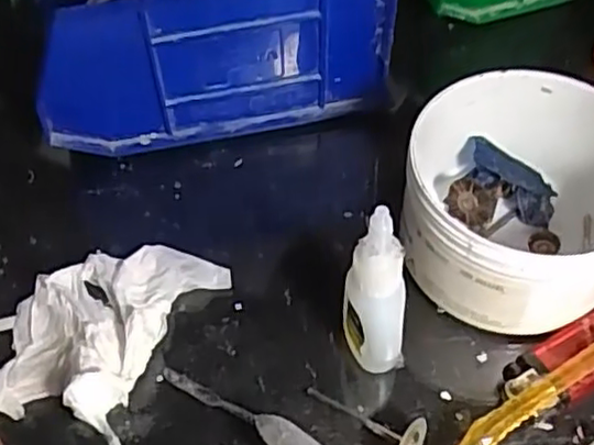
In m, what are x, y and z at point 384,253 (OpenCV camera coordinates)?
(0.028, 0.010, 0.239)

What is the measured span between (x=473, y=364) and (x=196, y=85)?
17.3 cm

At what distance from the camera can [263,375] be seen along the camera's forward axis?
0.947 feet

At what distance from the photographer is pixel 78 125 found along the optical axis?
34.5 cm

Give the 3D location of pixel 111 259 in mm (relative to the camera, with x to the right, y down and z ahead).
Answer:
(-80, 16, 314)

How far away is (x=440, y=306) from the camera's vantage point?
0.299 meters

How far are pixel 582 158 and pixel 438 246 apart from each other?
8.8 centimetres

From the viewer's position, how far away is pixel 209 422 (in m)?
0.280

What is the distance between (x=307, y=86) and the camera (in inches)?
13.89

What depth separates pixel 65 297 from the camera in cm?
29.5

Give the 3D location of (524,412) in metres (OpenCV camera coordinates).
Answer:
(0.080, 0.067, 0.261)

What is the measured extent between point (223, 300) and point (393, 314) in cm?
8.3

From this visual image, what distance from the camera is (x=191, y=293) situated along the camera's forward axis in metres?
0.310

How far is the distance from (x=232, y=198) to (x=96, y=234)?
0.071 meters

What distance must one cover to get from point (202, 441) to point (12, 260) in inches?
4.91

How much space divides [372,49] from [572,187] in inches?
4.33

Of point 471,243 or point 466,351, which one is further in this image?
point 466,351

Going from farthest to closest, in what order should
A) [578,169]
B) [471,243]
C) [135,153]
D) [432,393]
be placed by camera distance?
[135,153] > [578,169] > [432,393] > [471,243]

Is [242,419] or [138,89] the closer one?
[242,419]

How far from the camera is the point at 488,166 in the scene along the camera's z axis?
32.0 centimetres

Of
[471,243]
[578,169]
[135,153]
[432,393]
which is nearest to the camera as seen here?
[471,243]

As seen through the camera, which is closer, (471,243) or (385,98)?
(471,243)

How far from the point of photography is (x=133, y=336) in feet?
0.934
